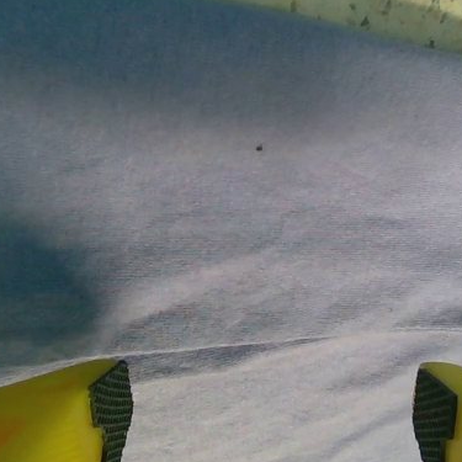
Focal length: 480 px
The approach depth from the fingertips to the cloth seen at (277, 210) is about 3.1 centimetres.
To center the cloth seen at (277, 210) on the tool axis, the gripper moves 0.2 centimetres right and 2.2 centimetres up.
